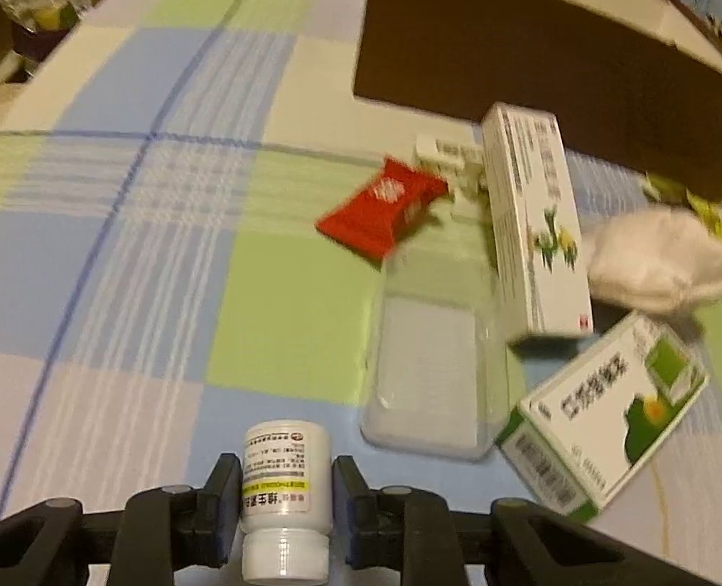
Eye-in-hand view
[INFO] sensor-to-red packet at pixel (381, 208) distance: 27.5 cm.
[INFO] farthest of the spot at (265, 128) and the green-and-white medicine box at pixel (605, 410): The spot at (265, 128).
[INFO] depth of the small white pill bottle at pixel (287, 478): 12.8 cm.
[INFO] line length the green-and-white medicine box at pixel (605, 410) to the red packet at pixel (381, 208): 14.9 cm.
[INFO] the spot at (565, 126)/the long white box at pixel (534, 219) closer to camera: The long white box at pixel (534, 219).
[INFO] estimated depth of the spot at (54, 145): 29.6 cm.
